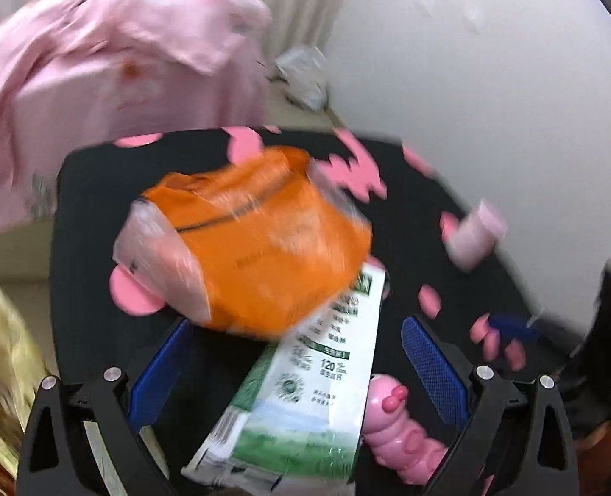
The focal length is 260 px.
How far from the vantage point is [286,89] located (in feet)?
4.975

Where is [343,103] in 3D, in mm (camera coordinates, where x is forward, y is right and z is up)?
(1436, 242, 902)

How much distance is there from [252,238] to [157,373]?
88mm

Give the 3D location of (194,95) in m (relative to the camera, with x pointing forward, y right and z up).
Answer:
(0.275, -0.143, 0.200)

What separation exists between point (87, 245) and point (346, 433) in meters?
0.192

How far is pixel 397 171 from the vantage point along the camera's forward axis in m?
0.352

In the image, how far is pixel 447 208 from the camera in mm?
347

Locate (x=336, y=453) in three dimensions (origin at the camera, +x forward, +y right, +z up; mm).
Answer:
(88, 15, -90)

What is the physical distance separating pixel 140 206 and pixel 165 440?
0.117 meters

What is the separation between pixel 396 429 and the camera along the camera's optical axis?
108 millimetres

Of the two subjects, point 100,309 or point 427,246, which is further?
point 427,246

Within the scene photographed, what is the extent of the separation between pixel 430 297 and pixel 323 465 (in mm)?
177

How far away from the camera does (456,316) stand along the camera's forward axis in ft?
0.705

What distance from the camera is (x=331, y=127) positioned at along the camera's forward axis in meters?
1.490

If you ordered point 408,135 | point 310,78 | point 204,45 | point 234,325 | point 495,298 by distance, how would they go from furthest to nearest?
point 310,78 → point 408,135 → point 495,298 → point 204,45 → point 234,325

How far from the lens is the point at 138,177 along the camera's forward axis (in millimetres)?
182

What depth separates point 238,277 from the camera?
0.391ft

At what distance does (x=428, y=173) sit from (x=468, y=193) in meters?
0.475

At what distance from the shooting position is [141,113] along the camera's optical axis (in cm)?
26.6

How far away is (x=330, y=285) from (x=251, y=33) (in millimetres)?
428

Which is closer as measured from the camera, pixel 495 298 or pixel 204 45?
pixel 204 45

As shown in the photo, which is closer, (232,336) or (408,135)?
(232,336)

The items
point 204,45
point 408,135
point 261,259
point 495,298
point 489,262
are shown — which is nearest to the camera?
point 261,259
